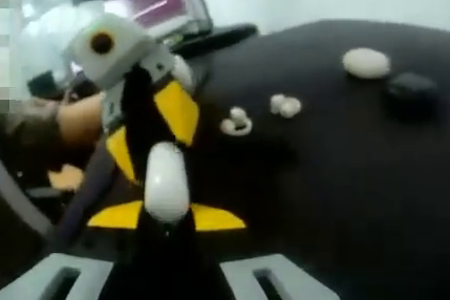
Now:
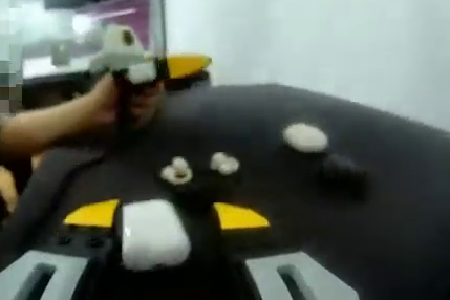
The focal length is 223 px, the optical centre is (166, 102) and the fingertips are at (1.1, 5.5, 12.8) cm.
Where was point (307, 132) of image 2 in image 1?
[367, 58]
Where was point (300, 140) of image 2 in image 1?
[360, 66]
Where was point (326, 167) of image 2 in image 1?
[395, 88]
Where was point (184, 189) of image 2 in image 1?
[243, 140]
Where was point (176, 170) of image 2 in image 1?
[235, 122]
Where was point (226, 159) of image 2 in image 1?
[286, 100]
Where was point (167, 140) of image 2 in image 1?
[221, 95]
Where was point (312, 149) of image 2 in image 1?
[374, 74]
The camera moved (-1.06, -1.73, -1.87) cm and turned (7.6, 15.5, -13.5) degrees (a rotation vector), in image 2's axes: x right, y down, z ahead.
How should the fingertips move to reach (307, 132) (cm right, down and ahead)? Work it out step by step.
Same point in image 1: (367, 58)
Lens distortion: too large to triangulate
Depth ≈ 23.8 cm
Right of the camera ≈ 17.8 cm
Down from the camera ≈ 3.8 cm
From the fingertips = (right, down, depth) - fingertips = (17.8, 3.8, 23.8) - (1.1, 5.5, 12.8) = (16.7, -1.7, 11.0) cm
Between the fingers? no
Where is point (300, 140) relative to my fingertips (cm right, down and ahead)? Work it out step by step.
Same point in image 1: (360, 66)
Lens distortion: too large to triangulate
Depth ≈ 23.5 cm
Right of the camera ≈ 16.4 cm
Down from the camera ≈ 4.6 cm
From the fingertips = (right, down, depth) - fingertips = (16.4, 4.6, 23.5) - (1.1, 5.5, 12.8) = (15.3, -0.9, 10.7) cm
Between the fingers? no
